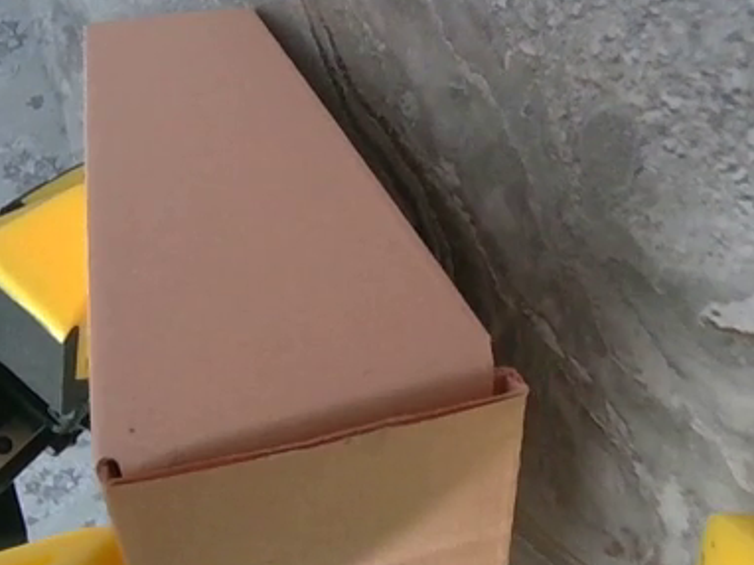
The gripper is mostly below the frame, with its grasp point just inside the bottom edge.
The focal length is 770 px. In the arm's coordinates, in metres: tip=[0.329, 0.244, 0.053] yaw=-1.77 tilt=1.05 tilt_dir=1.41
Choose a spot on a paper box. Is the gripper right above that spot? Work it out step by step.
Paper box: pixel (308, 415)
Spot straight below the gripper: (418, 555)
Error right in the picture ≈ -0.003 m
Error up in the picture ≈ 0.024 m
Picture right, in the arm's axes = (cos(yaw), sin(yaw)) = (cos(-1.77), sin(-1.77)) = (-0.198, -0.980)
Picture up, in the arm's axes = (-sin(yaw), cos(yaw)) = (0.980, -0.198)
Move = error right × picture right + error up × picture up = -0.003 × (-0.198, -0.980) + 0.024 × (0.980, -0.198) = (0.024, -0.002) m
Goal = tip + move = (0.329, 0.244) + (0.024, -0.002) = (0.353, 0.242) m
Length of the move = √(0.024² + (-0.002)²) = 0.024 m
Lined up (within 0.02 m)? 0.024 ≥ 0.02, so no
